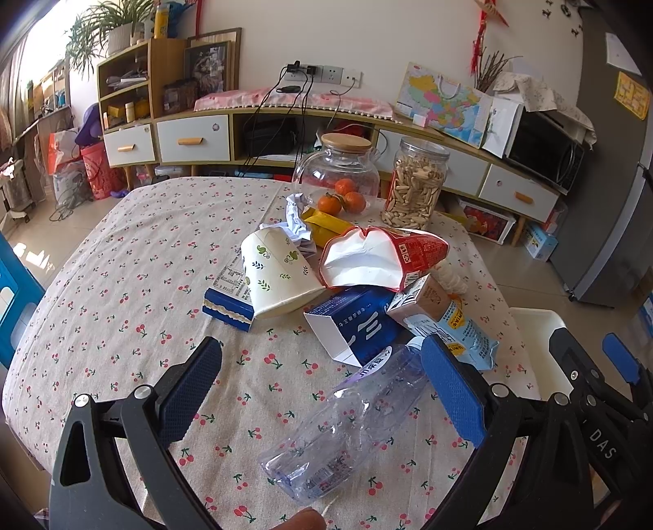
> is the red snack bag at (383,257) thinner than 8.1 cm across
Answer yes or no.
yes
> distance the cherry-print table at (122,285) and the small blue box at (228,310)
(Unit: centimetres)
The distance separating the cherry-print table at (122,285) and the small blue box at (228,310) is roughly 17.8 cm.
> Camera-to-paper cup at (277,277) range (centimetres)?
From the lens, the paper cup at (277,277) is about 23.5 cm away.
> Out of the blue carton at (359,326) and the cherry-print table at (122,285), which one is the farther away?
Of the blue carton at (359,326) and the cherry-print table at (122,285), the camera is farther from the cherry-print table.
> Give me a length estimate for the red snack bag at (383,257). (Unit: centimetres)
End to end, the red snack bag at (383,257) spans about 12.2 cm.
